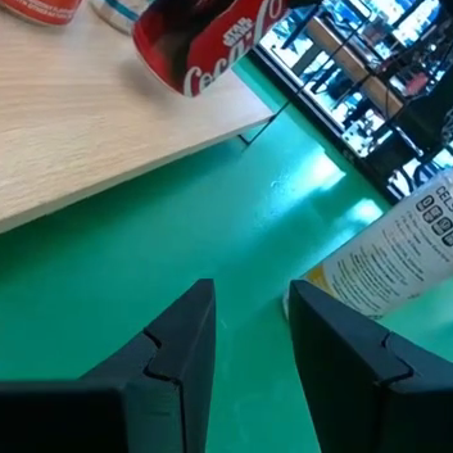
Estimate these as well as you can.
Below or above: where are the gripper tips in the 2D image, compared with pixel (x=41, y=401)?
Above
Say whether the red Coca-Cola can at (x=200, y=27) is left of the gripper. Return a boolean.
True
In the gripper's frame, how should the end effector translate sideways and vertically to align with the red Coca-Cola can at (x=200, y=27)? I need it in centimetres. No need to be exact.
Left: 2 centimetres and up: 9 centimetres
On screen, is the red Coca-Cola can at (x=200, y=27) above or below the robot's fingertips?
Above
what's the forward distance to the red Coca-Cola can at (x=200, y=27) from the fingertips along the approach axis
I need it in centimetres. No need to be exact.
20 centimetres
